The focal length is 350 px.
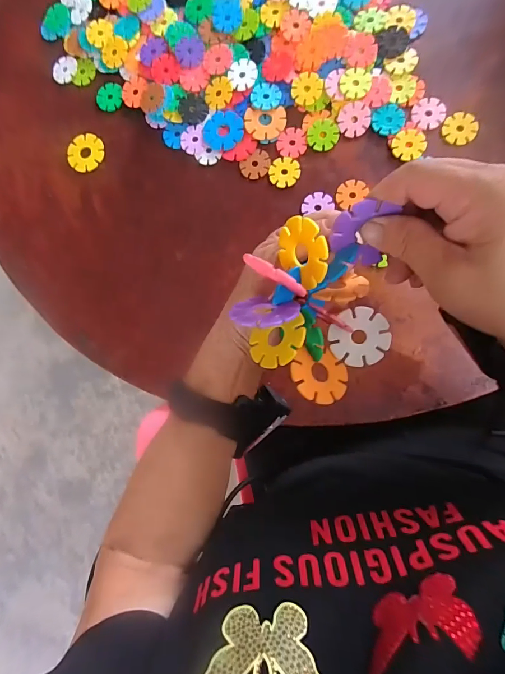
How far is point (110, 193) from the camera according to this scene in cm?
38.7

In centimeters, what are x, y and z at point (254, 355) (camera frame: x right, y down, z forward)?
(0.0, 1.4, 24.6)

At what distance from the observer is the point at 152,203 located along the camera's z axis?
38.2 cm

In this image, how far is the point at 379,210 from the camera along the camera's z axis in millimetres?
211

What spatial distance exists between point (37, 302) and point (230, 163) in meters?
0.259

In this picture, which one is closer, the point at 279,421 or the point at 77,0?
the point at 279,421

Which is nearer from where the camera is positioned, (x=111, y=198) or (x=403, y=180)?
(x=403, y=180)

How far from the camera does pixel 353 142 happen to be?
1.249 ft

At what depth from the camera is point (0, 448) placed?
35.32 inches

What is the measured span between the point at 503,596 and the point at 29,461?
1032 millimetres

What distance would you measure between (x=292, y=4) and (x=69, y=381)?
0.873m

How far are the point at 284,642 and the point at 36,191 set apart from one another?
0.467 m

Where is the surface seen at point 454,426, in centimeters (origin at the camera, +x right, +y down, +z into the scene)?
(19.3, 8.9, 35.7)

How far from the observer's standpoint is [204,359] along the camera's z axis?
0.886 feet

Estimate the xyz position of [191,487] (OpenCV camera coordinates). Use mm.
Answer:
(-50, 122, 273)

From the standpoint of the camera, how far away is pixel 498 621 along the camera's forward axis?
0.163 meters

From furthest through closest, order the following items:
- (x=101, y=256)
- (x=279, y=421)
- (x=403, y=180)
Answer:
(x=101, y=256)
(x=279, y=421)
(x=403, y=180)

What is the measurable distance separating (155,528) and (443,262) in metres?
0.257

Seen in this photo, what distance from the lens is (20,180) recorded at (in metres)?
0.391

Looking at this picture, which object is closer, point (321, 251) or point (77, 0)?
point (321, 251)

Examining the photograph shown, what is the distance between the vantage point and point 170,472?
26.6 cm

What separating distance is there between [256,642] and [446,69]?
50.7 centimetres

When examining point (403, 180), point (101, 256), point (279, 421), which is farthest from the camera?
point (101, 256)
